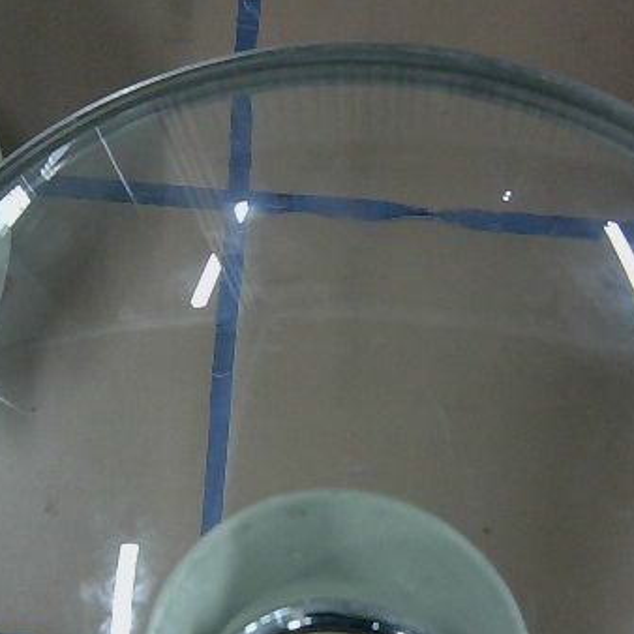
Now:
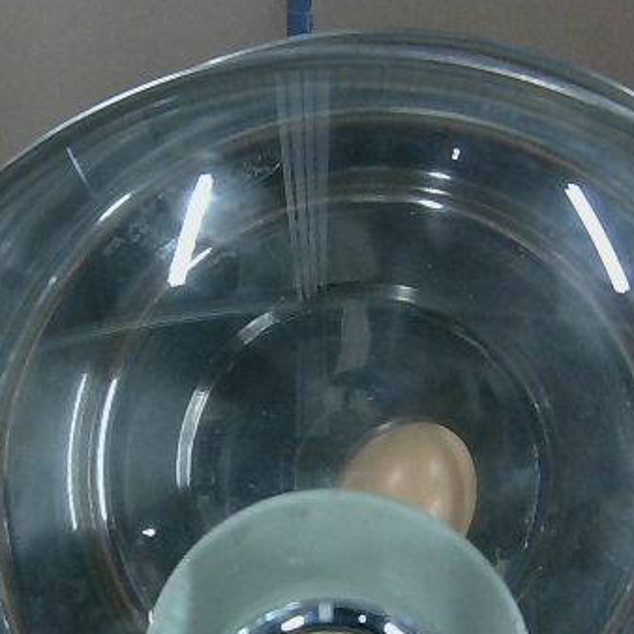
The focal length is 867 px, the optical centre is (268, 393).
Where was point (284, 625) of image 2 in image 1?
moved
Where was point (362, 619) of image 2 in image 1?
moved
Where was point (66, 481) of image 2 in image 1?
out of view
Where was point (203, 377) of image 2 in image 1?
out of view
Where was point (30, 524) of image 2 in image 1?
out of view
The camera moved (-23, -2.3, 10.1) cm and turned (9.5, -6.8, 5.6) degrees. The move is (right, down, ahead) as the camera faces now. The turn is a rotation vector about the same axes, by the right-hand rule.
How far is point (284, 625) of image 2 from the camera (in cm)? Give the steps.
In image 1: it moved, so can't triangulate
Depth ≈ 14.1 cm
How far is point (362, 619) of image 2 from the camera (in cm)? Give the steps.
In image 1: it moved, so can't triangulate
Depth ≈ 14.0 cm
